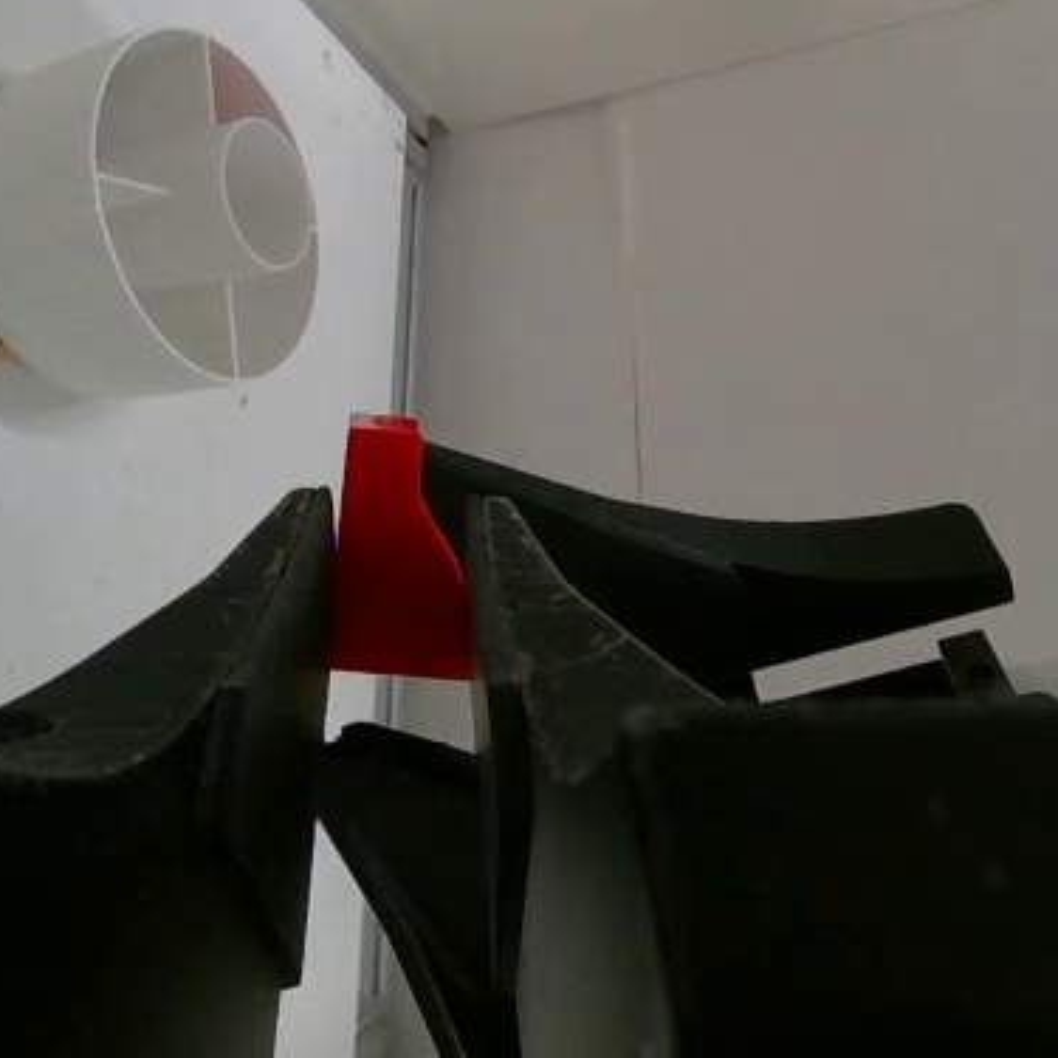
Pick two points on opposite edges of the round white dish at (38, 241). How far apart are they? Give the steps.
True size ≈ 13.5 cm
Edges: (103, 47), (166, 394)
Size in pixels = √((166 - 103)² + (394 - 47)²) = 353 px
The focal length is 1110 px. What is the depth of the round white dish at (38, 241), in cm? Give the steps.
Distance from the camera = focal length · true size / size in pixels = 1110 · 13.5 / 353 = 42.5 cm
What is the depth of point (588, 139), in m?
0.879
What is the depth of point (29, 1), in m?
0.502
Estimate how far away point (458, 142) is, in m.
0.934
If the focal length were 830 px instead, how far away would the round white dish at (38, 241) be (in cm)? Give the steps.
Distance from the camera = focal length · true size / size in pixels = 830 · 13.5 / 353 = 31.7 cm
